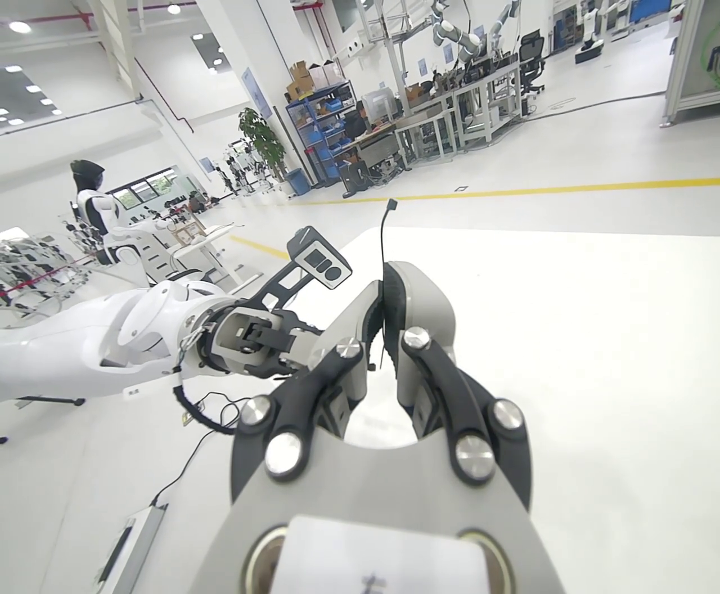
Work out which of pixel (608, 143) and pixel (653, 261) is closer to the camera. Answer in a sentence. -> Pixel (653, 261) is in front.
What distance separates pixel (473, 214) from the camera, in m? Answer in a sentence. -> It's roughly 2.2 m from the lens.
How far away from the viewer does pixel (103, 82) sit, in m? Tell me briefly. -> Roughly 5.1 m.
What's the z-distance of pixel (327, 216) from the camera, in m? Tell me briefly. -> Roughly 3.5 m from the viewpoint.
